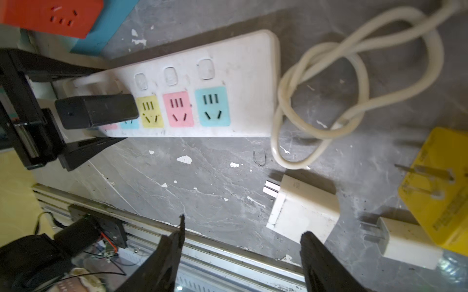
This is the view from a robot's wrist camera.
**Question:** nearer the camera? the power strip seen at (248, 63) or the black plug seen at (96, 111)
**Answer:** power strip

**Question:** The black plug seen at (96, 111) width in centimetres? Number only.
**Answer:** 2.8

